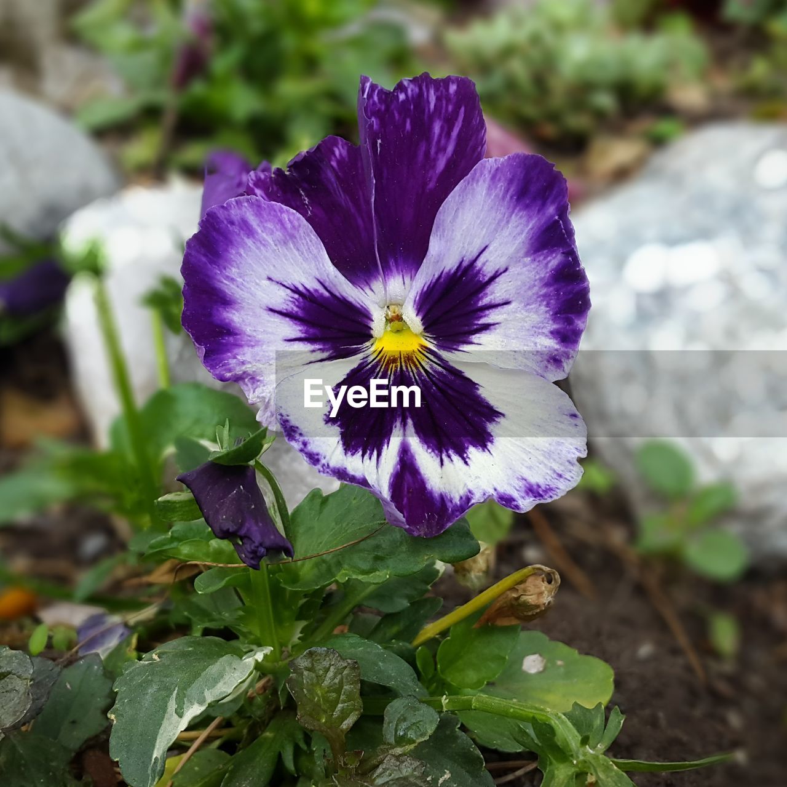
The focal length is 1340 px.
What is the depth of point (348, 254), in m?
0.206
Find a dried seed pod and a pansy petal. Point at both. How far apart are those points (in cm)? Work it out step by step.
Dried seed pod: pixel (523, 599), depth ~ 22.0 cm
Pansy petal: pixel (444, 442), depth ~ 20.2 cm
Offset in the image plane ~ 3.0 cm
Depth offset = 22.0 - 20.2 = 1.8 cm
Straight-line distance = sqrt(offset in the image plane**2 + depth offset**2) = sqrt(3.0**2 + 1.8**2) = 3.5 cm
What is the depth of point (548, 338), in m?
0.196
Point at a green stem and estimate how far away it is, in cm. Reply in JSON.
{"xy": [126, 399], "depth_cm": 28.1}
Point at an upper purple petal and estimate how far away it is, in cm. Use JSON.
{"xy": [505, 270], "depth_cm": 19.6}
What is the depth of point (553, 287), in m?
0.193
